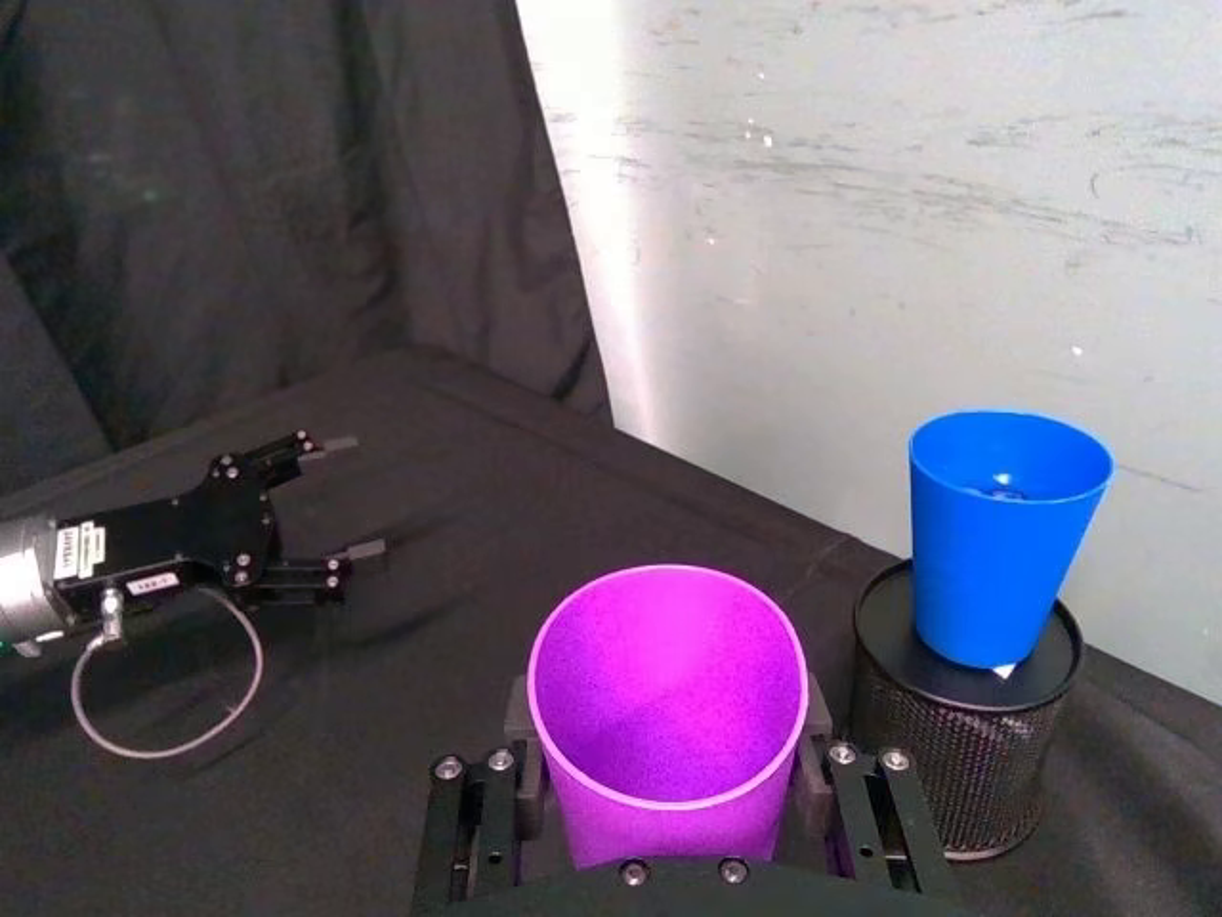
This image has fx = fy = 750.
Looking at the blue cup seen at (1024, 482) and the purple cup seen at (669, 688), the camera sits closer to the purple cup.
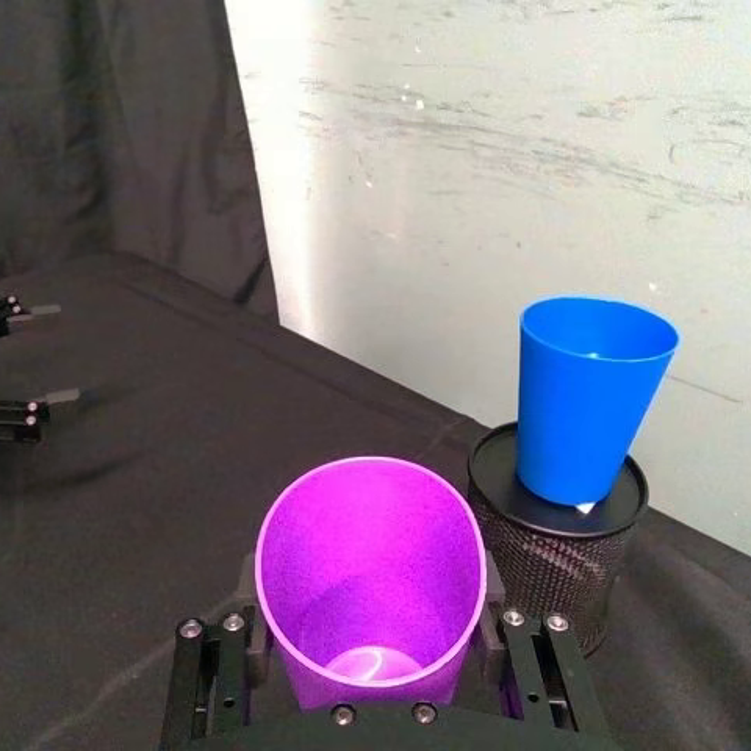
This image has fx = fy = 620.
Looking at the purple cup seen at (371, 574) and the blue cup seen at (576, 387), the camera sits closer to the purple cup.
